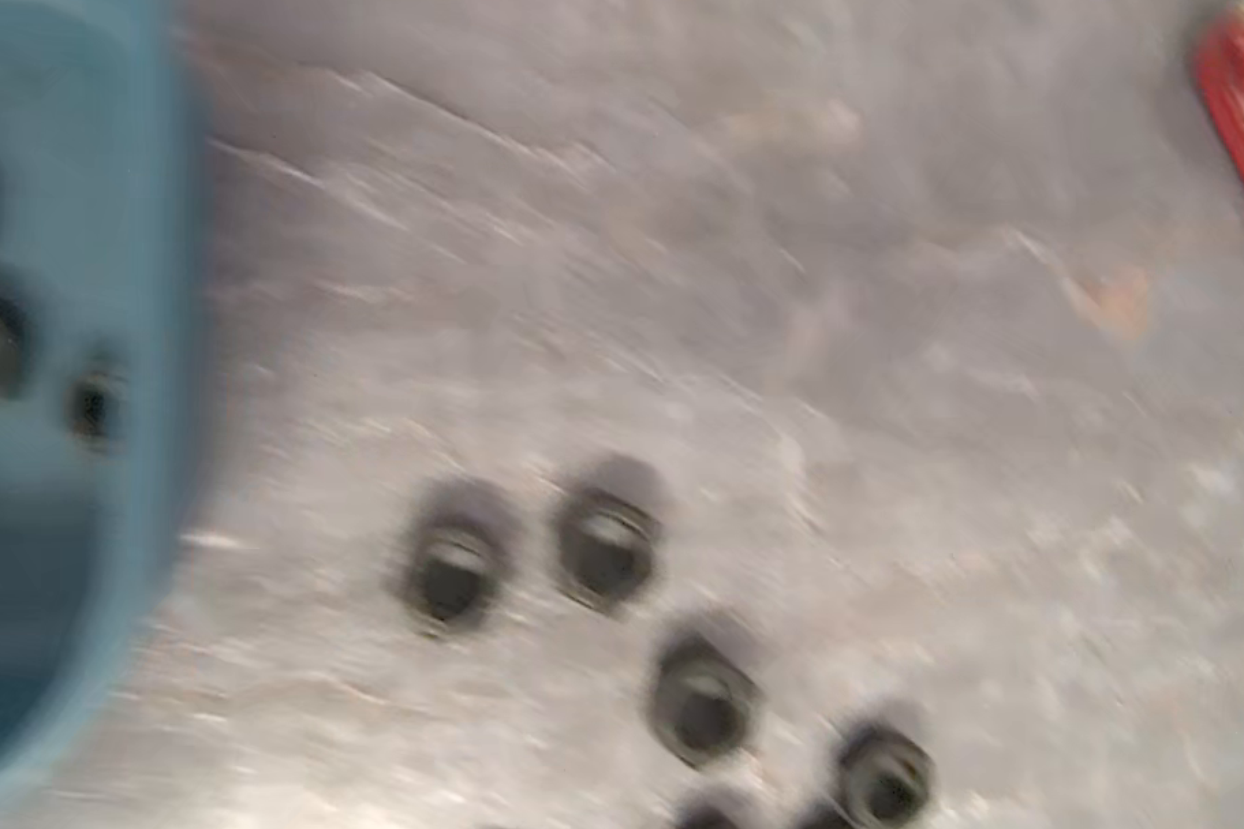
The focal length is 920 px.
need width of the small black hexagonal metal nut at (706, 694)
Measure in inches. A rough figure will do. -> 1
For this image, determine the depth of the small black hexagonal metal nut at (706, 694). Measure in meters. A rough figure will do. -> 0.21
